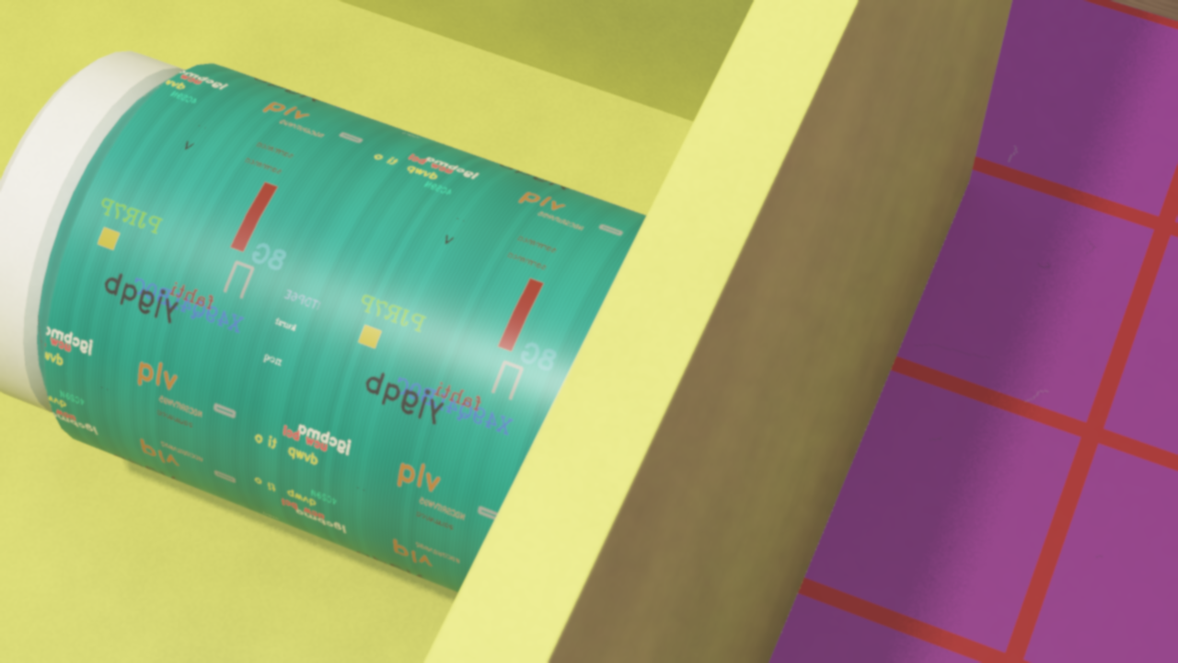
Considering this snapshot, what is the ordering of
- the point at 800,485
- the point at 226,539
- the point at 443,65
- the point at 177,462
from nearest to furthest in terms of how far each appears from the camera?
the point at 800,485 < the point at 177,462 < the point at 226,539 < the point at 443,65

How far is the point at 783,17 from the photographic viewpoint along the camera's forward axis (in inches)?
10.43

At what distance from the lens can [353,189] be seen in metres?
0.42

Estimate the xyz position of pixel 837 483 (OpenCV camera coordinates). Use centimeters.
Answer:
(5.2, 3.2, 46.4)

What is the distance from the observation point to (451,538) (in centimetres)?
41.1

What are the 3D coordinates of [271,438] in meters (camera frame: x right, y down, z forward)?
(-0.059, 0.020, 0.415)

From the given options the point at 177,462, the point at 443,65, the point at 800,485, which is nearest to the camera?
the point at 800,485

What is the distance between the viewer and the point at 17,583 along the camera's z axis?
18.35 inches

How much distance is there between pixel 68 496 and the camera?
476 mm

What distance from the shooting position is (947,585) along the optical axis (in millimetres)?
466

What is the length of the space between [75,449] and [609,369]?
267 mm

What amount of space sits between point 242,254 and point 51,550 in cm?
9.7

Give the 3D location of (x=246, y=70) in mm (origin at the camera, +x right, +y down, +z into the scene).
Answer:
(-82, -62, 533)

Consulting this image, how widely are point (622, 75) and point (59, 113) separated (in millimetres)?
143

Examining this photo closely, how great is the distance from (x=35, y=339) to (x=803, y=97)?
21.9cm

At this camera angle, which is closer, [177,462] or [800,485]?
[800,485]

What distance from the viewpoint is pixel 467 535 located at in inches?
16.09

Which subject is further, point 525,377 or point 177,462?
point 177,462

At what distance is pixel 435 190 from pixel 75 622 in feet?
0.41

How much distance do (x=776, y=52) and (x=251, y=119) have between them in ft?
0.61

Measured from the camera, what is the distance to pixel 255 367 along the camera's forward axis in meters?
0.41

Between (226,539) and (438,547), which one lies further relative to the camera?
(226,539)

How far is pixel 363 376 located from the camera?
40.5cm
